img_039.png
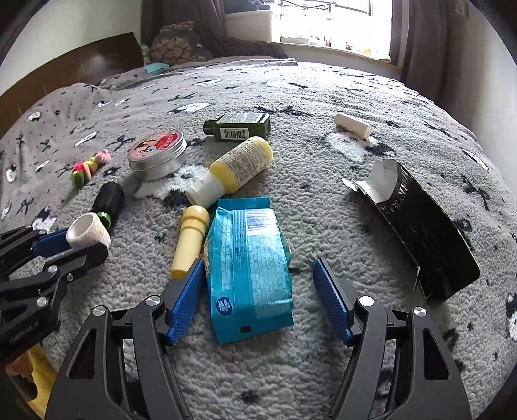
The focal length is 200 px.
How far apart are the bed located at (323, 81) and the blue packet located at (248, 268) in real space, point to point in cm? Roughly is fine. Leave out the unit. 56
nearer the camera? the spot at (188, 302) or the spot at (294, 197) spot at (188, 302)
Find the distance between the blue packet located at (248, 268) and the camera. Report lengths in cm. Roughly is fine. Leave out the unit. 10
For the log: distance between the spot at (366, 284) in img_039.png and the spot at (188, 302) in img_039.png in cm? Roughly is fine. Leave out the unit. 10
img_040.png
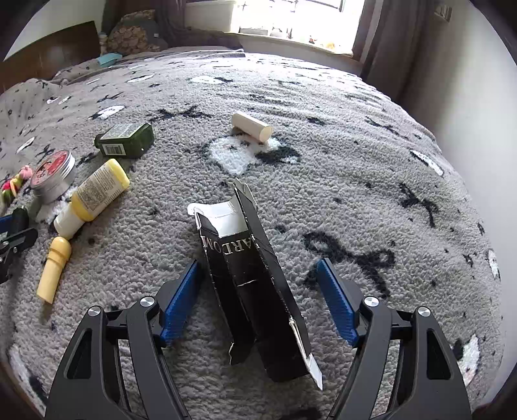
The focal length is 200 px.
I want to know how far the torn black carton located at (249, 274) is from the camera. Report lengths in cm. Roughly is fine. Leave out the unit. 11
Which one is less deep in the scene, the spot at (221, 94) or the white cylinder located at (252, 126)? white cylinder located at (252, 126)
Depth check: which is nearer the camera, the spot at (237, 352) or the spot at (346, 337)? spot at (346, 337)
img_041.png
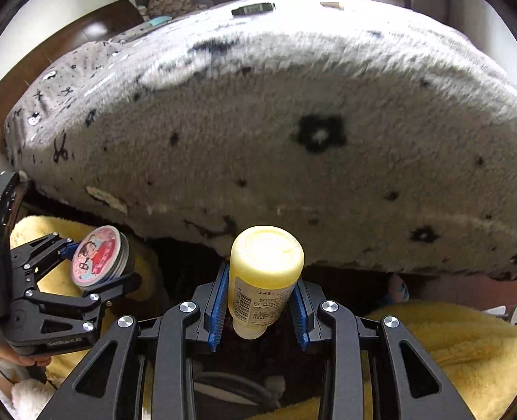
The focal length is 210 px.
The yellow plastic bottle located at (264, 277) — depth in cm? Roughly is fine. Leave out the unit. 8
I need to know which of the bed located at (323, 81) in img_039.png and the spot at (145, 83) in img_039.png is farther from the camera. spot at (145, 83) in img_039.png
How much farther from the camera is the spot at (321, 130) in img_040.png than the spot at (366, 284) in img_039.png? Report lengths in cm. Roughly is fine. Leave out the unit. 15
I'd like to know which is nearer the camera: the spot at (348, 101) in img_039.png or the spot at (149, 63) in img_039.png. spot at (348, 101) in img_039.png
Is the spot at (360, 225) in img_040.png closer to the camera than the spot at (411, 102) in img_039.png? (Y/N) Y
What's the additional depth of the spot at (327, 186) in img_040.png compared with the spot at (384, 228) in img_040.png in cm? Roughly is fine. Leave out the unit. 3
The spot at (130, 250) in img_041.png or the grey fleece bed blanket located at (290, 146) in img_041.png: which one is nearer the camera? grey fleece bed blanket located at (290, 146) in img_041.png
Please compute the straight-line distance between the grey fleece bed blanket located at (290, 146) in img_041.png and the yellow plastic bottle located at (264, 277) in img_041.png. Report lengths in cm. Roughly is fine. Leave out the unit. 8
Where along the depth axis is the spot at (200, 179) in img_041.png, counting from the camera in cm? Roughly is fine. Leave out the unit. 16
